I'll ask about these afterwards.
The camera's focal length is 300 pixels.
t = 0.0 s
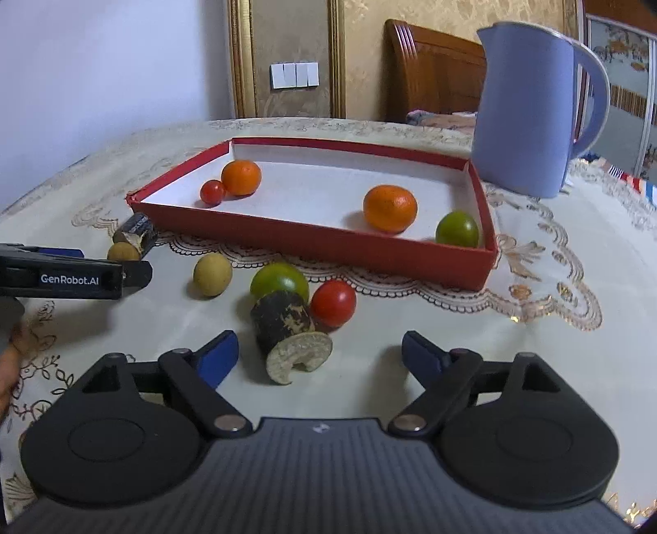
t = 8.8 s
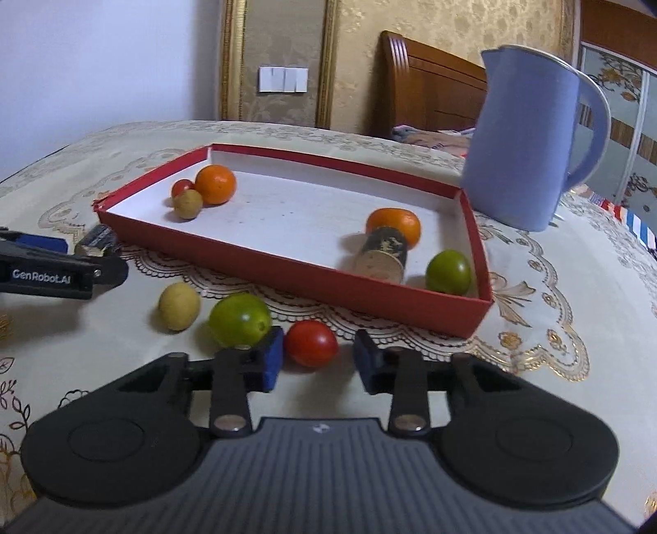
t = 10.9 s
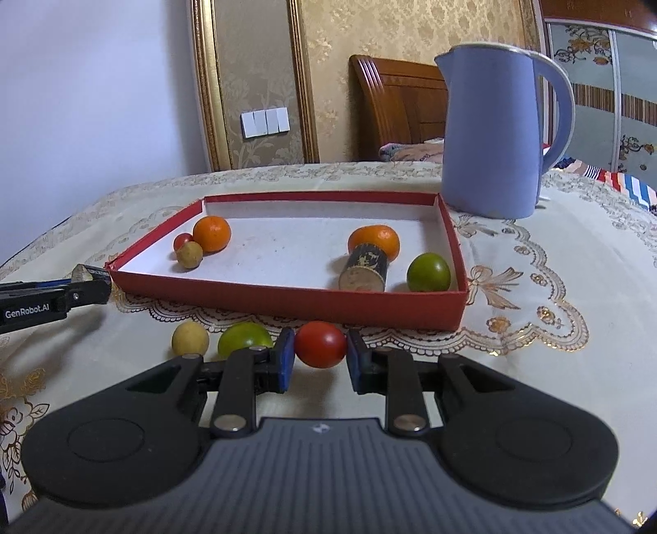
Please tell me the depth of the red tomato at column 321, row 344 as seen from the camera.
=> About 13.1 cm
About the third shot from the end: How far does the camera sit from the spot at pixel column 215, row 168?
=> About 37.6 cm
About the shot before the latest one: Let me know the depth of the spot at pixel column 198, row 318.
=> About 17.8 cm
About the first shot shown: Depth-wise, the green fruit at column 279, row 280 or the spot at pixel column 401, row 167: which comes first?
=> The green fruit at column 279, row 280
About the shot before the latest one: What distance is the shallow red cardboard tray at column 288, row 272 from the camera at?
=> About 18.7 cm
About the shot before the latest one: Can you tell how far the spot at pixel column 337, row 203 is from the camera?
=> About 31.5 cm
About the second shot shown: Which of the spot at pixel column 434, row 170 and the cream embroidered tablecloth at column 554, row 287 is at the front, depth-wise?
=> The cream embroidered tablecloth at column 554, row 287
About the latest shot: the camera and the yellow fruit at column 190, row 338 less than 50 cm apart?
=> Yes
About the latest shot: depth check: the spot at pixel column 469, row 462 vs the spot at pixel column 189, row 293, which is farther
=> The spot at pixel column 189, row 293
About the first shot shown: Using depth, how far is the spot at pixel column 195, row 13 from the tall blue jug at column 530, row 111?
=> About 104.4 cm
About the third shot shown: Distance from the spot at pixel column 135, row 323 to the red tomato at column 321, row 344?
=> About 19.5 cm
